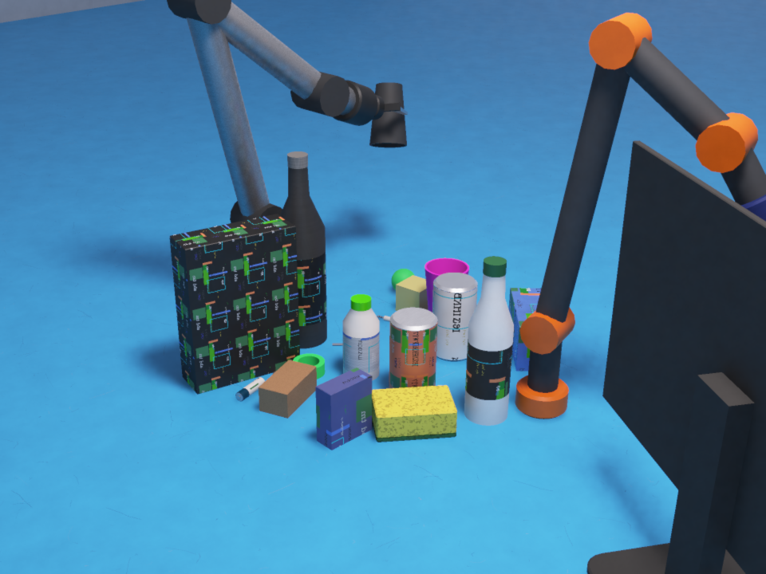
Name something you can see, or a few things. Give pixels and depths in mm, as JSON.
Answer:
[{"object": "can", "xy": [412, 348], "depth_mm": 1346}, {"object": "cup", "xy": [389, 121], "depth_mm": 1690}]

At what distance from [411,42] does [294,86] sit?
2.268 meters

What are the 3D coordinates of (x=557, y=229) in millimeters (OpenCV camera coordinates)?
(221, -73, 1253)

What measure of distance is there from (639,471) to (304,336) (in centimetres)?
54.5

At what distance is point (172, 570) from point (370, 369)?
45.6cm

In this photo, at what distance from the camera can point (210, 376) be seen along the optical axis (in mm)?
1405

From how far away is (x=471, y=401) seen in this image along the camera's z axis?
1.334 meters

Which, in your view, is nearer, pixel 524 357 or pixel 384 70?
pixel 524 357

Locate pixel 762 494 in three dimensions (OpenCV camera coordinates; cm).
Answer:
(33.5, 18.3, 87.2)

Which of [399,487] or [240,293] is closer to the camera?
[399,487]

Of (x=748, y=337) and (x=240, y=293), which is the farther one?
(x=240, y=293)

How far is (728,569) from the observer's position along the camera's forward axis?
1069 millimetres

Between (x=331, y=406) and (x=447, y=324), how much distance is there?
0.284 meters

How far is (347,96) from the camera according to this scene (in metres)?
1.515

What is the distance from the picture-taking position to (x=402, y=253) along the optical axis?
6.139 ft

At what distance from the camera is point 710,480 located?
2.969ft

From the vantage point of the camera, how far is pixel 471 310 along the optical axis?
1467mm

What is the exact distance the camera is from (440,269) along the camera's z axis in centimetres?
158.9
